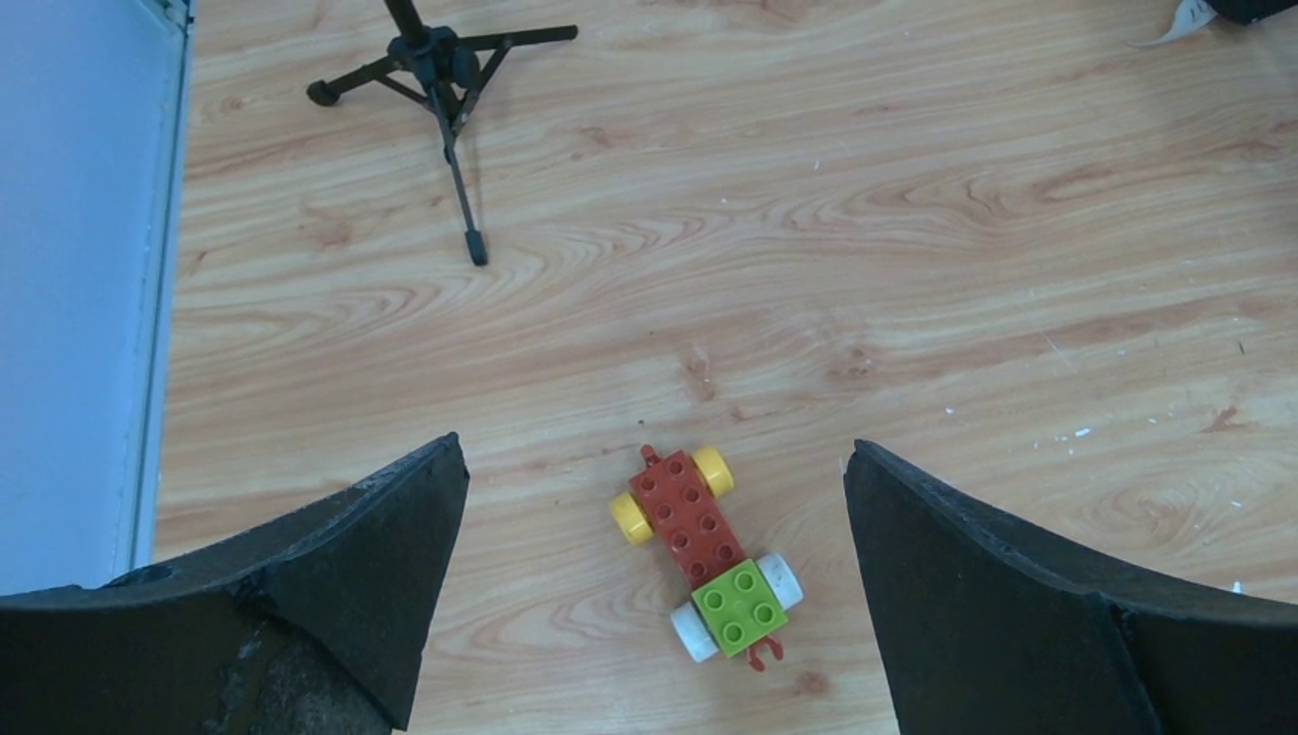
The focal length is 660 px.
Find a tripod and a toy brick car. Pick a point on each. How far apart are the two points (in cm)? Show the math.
Tripod: at (430, 52), depth: about 37.8 cm
Toy brick car: at (746, 590), depth: about 29.4 cm
Gap in the image plane: about 32.8 cm
Depth gap = 37.8 - 29.4 = 8.4 cm
Straight-line distance = sqrt(gap in the image plane^2 + depth gap^2) = sqrt(32.8^2 + 8.4^2) = 33.9 cm
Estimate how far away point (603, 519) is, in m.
0.357
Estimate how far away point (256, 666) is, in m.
0.071
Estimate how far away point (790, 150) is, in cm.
42.5
